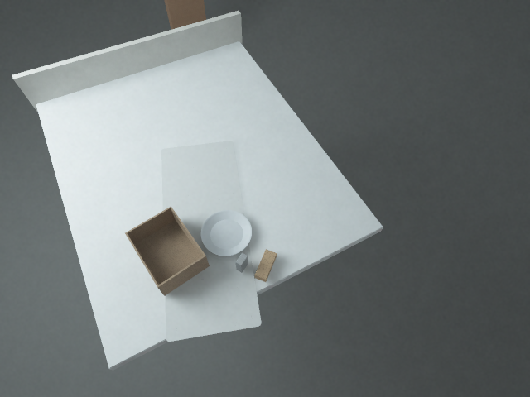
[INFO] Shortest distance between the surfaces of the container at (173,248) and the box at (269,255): 11.6 centimetres
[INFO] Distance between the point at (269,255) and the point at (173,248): 24.4 centimetres
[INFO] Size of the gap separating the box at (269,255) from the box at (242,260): 2.8 centimetres
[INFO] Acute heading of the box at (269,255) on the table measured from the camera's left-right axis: 68 deg
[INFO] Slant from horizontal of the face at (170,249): 0 deg
